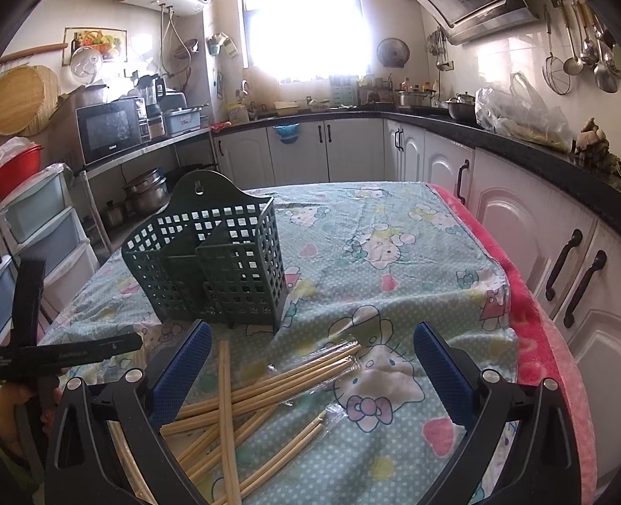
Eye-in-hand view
Q1. Find the distance between point [491, 290] and the camera. Roughly is fine.
A1. approx. 23 cm

Q2. Point [243, 90] is less than 68 cm from camera, true? Write 1 for yes and 0 for no.
A2. 0

Q3. how far away is point [429, 145] from the camera in this shot
Roughly is fine.
A3. approx. 78 cm

Q4. Q: distance between point [491, 290] and point [225, 126]? Roughly is fine.
A4. approx. 188 cm

Q5. Going by depth from the camera, is point [495, 162] the nearer one relative to point [126, 235]? Write 1 for yes and 0 for no.
A5. 1

